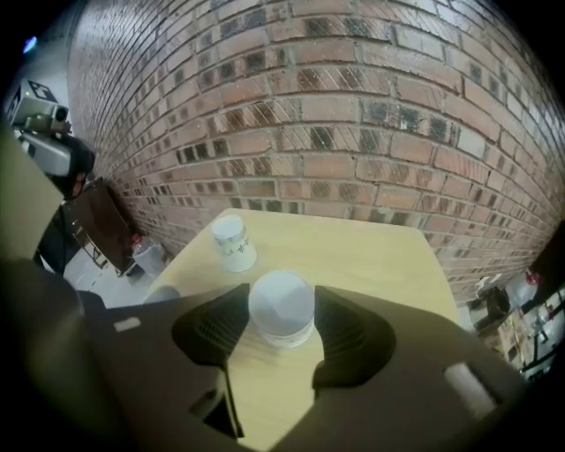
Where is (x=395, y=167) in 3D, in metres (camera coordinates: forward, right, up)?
(0.231, 0.248, 0.117)

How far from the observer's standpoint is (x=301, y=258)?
257mm

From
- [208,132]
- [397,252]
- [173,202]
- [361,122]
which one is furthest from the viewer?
[173,202]

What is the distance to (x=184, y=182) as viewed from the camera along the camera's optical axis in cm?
43.1

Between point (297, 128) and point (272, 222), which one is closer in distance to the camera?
point (297, 128)

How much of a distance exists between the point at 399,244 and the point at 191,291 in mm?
455

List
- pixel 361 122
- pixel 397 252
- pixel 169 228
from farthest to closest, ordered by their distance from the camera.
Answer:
pixel 169 228
pixel 397 252
pixel 361 122

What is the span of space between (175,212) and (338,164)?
743 mm

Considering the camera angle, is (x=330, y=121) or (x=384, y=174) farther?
(x=384, y=174)

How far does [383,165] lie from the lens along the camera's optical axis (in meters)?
0.239

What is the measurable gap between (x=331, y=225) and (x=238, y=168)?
29.1 cm

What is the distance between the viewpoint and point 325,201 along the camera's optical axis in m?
0.335

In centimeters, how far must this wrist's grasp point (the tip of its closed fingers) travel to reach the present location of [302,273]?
13.7

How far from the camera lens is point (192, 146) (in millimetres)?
334

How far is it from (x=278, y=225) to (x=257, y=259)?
116 millimetres

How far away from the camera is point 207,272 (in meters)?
0.241

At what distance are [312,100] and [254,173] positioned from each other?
220 mm

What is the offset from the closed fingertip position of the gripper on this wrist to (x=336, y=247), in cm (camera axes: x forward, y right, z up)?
(16.3, 12.2, -0.5)

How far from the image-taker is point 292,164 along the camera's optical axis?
0.987ft

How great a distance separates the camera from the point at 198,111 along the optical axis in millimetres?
263

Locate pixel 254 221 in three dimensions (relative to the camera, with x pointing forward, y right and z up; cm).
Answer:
(37.1, -7.8, -0.2)

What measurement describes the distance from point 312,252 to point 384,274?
14.8 cm

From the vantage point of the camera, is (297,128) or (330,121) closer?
(330,121)

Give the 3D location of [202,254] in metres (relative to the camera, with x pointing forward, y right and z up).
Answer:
(0.280, -0.187, -0.080)

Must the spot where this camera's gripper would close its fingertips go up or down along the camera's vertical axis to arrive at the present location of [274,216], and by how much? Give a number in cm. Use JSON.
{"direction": "up", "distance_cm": 6.4}

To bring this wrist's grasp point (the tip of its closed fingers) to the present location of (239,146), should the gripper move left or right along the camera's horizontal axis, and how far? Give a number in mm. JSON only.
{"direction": "left", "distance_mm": 101}

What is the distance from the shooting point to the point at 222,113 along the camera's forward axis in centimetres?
25.9
